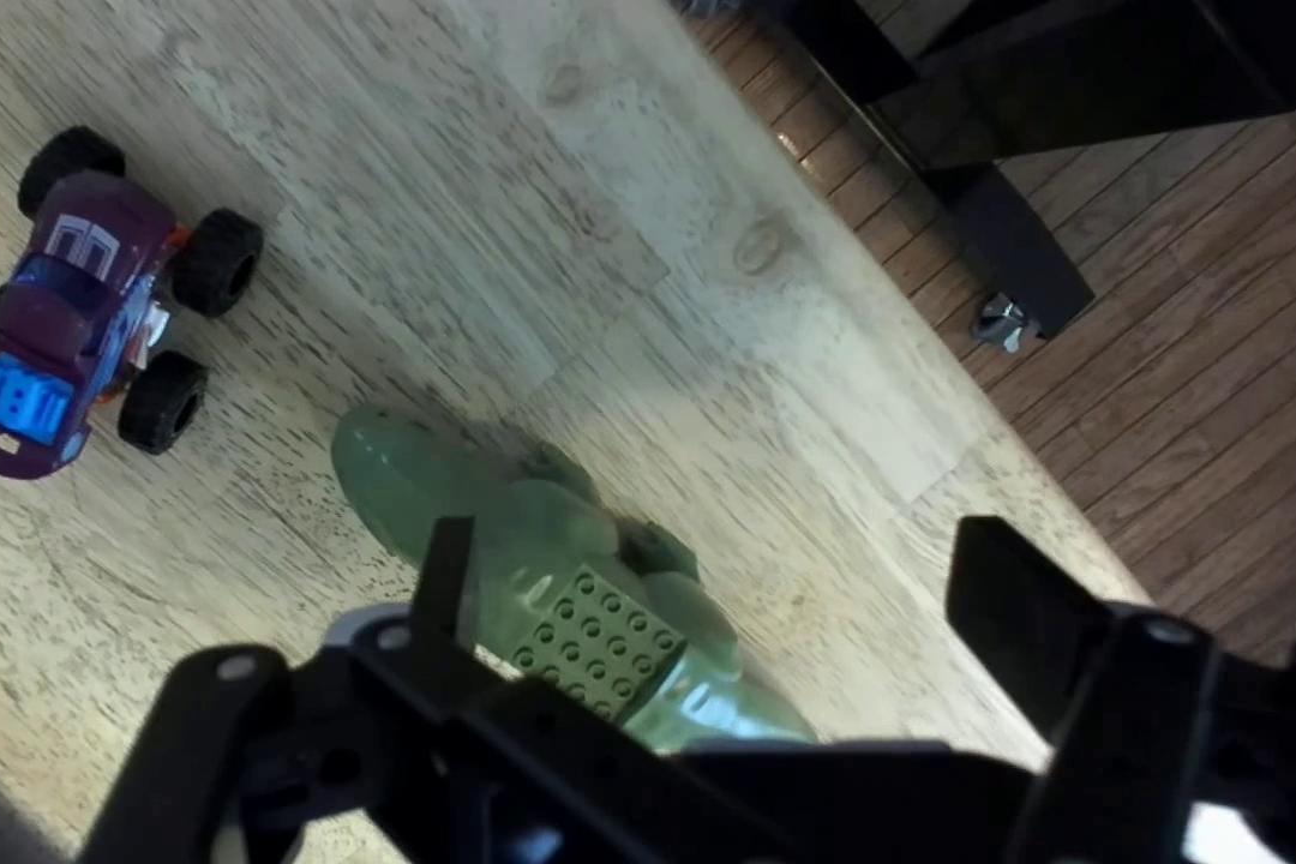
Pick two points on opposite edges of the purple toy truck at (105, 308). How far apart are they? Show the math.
True size ≈ 7.3 cm
Endpoints: (38, 479), (151, 192)
Apparent size = √((151 − 38)² + (479 − 192)²) = 308 px
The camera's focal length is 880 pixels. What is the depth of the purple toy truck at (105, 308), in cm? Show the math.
Depth = focal length × true size ÷ apparent size = 880 × 7.3 ÷ 308 = 20.9 cm
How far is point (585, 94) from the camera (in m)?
0.231
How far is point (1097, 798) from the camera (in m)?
0.078
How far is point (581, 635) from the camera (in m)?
0.208
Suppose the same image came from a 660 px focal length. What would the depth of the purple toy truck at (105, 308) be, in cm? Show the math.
Depth = focal length × true size ÷ apparent size = 660 × 7.3 ÷ 308 = 15.6 cm
